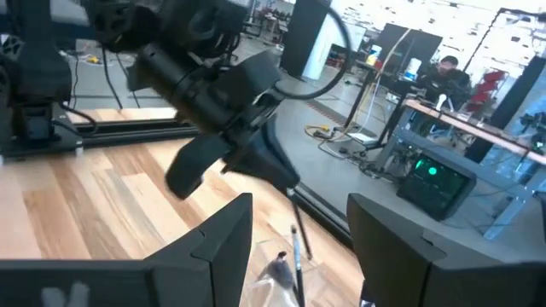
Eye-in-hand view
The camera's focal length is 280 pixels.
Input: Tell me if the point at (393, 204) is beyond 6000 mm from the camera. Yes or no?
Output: No.
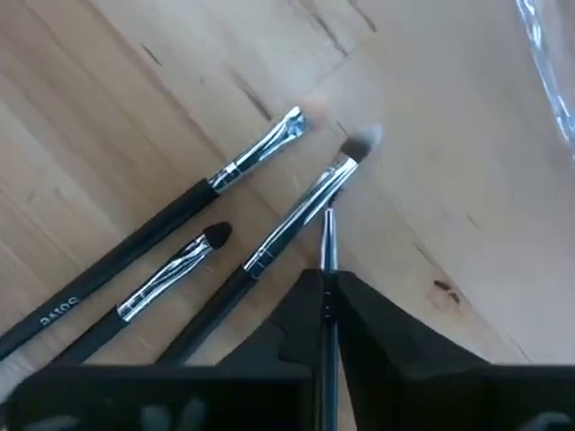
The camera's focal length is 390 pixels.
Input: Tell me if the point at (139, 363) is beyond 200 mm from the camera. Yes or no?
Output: No.
